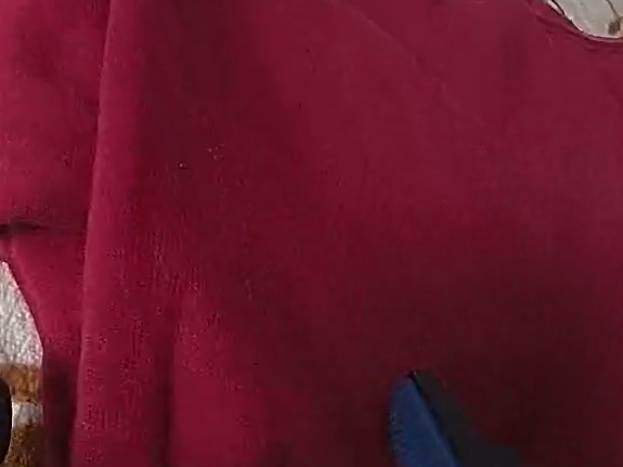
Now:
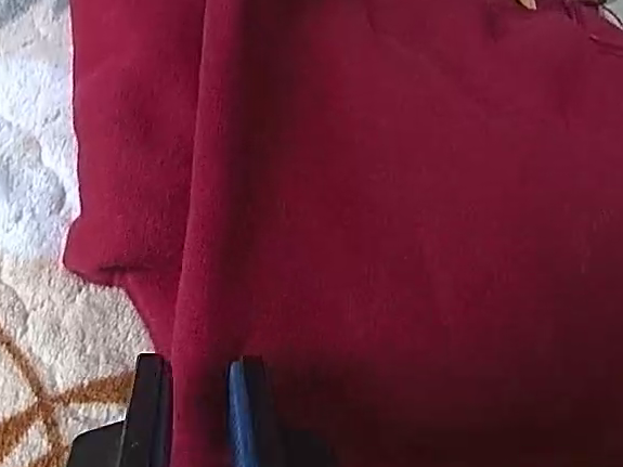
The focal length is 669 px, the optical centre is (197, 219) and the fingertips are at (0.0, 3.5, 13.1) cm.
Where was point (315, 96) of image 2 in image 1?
[245, 49]
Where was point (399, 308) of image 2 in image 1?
[317, 284]
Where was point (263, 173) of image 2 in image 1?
[182, 131]
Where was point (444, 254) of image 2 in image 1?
[370, 227]
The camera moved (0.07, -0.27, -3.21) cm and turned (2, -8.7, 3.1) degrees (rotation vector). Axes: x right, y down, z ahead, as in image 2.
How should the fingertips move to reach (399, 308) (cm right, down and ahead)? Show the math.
Same point in image 1: (317, 284)
Lens distortion: too large to triangulate
Estimated depth ≈ 16.9 cm
Right of the camera ≈ 5.3 cm
Down from the camera ≈ 2.3 cm
From the fingertips = (right, down, depth) − fingertips = (5.3, 2.3, 16.9) − (0.0, 3.5, 13.1) = (5.3, -1.2, 3.8) cm
If I closed now, would that point be between the fingertips? no
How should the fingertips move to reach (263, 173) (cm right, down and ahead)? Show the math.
Same point in image 1: (182, 131)
Lens distortion: small
Without the rotation = (182, 131) rotated by (-2, 8.7, -3.1) degrees = (280, 152)
Shift in y = 152 − 173 = -21 px
Pixels from centre = 152 − 219 = -67 px
Depth = (focal length × move down − pixels from centre × move ahead) ÷ shift = (669 × (-0.27) − (-67) × (-3.21)) ÷ (-21) = (-180.63 − 215.07) ÷ (-21) = -395.7 ÷ (-21) = 18.8 cm
Right of the camera = (x − centre x) × depth ÷ focal length = (263 − 197) × 18.8 ÷ 669 = 1.9 cm
Down from the camera = (y − centre y) × depth ÷ focal length = (173 − 219) × 18.8 ÷ 669 = -1.3 cm
From the fingertips = (right, down, depth) − fingertips = (1.9, -1.3, 18.8) − (0.0, 3.5, 13.1) = (1.9, -4.8, 5.7) cm
If I closed now, would that point be between the fingertips? no
